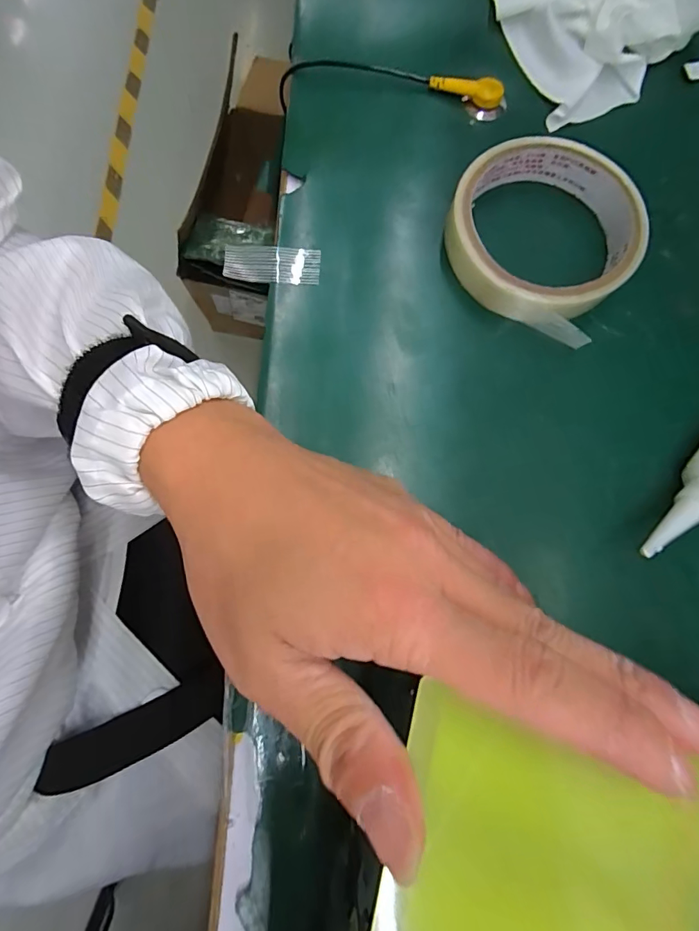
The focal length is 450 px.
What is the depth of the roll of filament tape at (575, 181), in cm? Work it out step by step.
Opposite edges: (459, 180), (638, 269)
Actual size ≈ 9.9 cm
Size in the image = √((638 − 459)² + (269 − 180)²) = 200 px
Distance from the camera = focal length × actual size ÷ size in the image = 450 × 9.9 ÷ 200 = 22.3 cm
